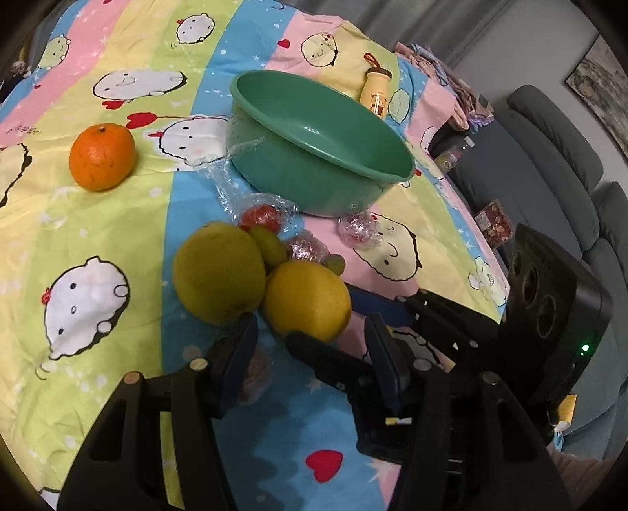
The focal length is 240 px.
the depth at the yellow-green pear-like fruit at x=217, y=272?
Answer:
About 11.1 cm.
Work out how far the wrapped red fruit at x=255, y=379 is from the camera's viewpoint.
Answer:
About 10.7 cm.
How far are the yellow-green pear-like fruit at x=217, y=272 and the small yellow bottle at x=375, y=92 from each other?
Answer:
About 54.9 cm.
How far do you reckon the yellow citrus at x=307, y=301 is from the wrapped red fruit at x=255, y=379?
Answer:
About 5.0 cm.
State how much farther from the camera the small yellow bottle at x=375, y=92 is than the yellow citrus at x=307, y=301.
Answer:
About 32.2 cm.
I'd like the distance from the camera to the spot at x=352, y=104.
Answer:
About 27.7 cm.
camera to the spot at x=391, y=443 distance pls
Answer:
About 7.0 cm.
